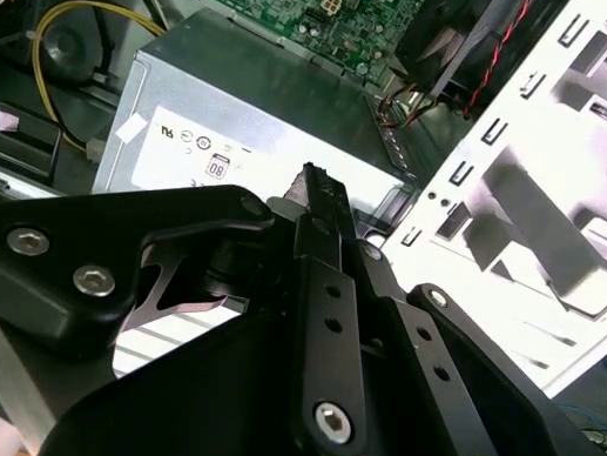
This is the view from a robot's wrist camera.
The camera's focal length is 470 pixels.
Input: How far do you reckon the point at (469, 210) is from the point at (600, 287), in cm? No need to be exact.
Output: 12 centimetres
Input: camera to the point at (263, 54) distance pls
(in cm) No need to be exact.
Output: 29 centimetres
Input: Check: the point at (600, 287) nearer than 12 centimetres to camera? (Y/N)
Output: N
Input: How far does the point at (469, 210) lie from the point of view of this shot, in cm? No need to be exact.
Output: 37 centimetres
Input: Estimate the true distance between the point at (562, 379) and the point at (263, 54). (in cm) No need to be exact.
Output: 48 centimetres
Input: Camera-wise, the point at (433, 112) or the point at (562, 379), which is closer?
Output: the point at (433, 112)
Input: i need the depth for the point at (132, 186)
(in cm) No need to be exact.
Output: 22 centimetres
